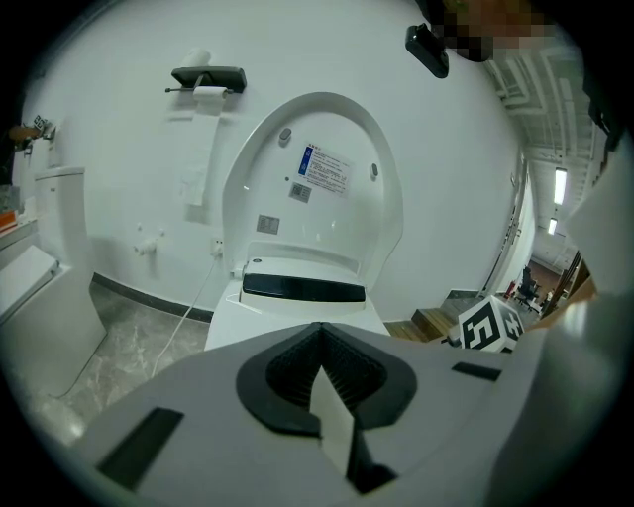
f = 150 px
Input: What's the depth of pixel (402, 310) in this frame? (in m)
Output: ~0.951 meters
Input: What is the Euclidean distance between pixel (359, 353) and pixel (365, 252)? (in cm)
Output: ~38.7 centimeters
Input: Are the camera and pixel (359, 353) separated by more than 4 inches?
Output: no
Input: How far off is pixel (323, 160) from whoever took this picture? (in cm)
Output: ~35.4 centimeters
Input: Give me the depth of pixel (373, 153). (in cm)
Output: ~39.0 centimeters
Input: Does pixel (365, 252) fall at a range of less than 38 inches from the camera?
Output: yes
